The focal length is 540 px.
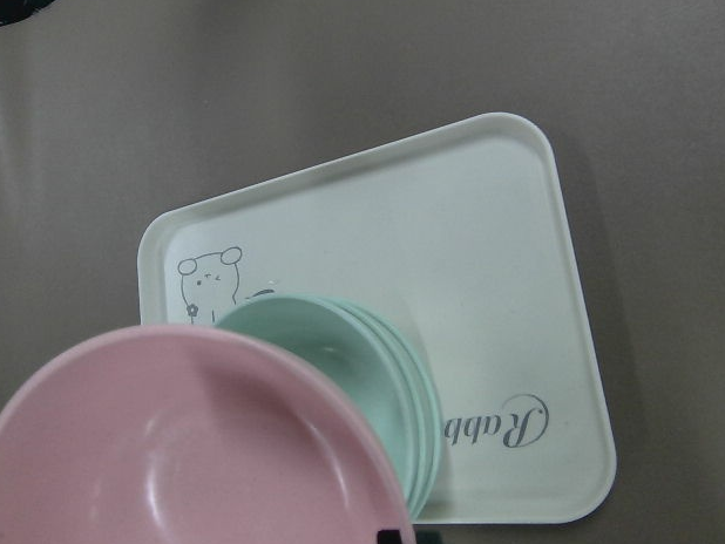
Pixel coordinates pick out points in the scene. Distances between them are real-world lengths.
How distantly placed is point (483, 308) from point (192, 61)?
30.2 cm

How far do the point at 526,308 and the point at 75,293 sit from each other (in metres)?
0.372

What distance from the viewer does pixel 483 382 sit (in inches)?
12.00

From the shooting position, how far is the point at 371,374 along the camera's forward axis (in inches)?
11.23

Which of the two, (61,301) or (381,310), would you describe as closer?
(381,310)

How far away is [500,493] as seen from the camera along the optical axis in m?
0.295

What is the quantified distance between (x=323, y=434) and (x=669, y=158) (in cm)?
22.2

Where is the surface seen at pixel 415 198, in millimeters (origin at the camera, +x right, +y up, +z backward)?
(33, 45, -334)

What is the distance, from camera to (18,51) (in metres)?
0.534

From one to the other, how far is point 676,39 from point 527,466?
0.238 m

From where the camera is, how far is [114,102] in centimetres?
46.4

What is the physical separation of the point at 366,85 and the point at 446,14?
0.065 meters

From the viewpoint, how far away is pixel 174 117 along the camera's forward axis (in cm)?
43.2

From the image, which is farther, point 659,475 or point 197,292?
point 197,292

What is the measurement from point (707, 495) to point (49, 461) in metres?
0.291

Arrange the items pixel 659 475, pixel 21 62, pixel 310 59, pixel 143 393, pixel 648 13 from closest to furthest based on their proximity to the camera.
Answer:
pixel 143 393, pixel 659 475, pixel 648 13, pixel 310 59, pixel 21 62

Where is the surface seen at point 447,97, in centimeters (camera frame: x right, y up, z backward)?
(5.2, 10.7, -33.3)

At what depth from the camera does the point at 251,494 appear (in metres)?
0.212

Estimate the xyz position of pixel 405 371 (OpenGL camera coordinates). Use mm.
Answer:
(20, -47, -255)

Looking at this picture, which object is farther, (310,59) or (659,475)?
(310,59)

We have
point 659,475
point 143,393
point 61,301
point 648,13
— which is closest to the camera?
point 143,393

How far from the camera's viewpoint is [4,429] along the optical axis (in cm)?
20.2

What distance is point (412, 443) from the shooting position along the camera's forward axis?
0.827 feet
